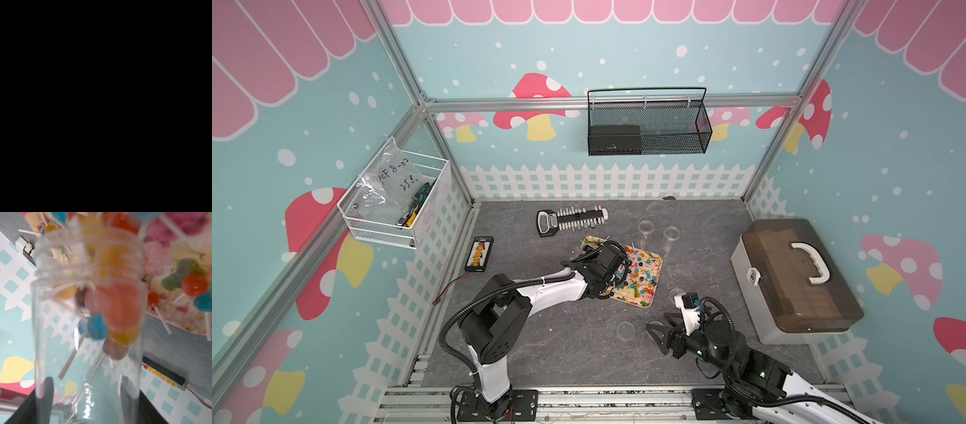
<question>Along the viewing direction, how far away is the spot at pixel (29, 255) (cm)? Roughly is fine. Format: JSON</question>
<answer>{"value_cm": 23}</answer>
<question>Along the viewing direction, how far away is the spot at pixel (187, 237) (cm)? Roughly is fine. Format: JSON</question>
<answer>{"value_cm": 8}</answer>
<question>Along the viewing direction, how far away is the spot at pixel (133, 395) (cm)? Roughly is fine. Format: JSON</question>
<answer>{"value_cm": 7}</answer>
